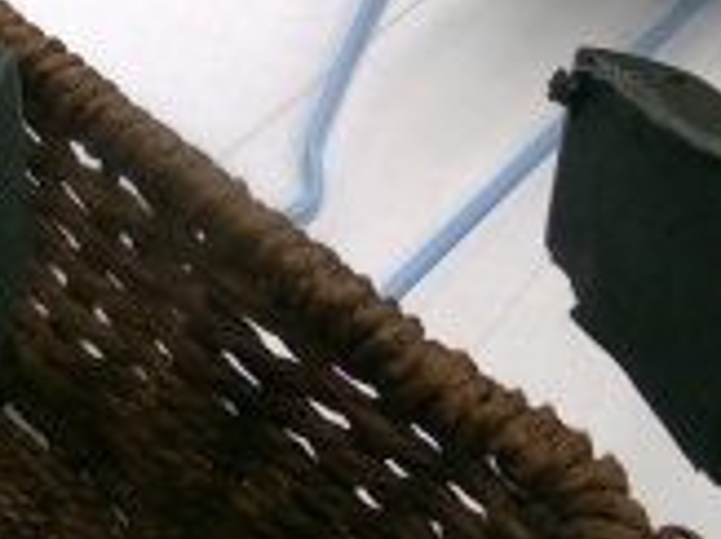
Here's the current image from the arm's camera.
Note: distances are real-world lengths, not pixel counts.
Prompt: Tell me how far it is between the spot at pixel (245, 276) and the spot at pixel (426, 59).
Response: 210 millimeters

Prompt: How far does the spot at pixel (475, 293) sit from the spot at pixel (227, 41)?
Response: 116 millimeters

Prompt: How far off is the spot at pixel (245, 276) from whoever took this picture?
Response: 135 millimeters

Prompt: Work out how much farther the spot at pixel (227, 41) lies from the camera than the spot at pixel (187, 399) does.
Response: 147 millimeters

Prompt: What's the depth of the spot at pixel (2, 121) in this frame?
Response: 98 millimeters

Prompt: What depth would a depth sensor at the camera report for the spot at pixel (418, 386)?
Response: 125 millimeters

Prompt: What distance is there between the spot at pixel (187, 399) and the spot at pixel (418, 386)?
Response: 55 millimeters

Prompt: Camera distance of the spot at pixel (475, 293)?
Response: 281 millimeters

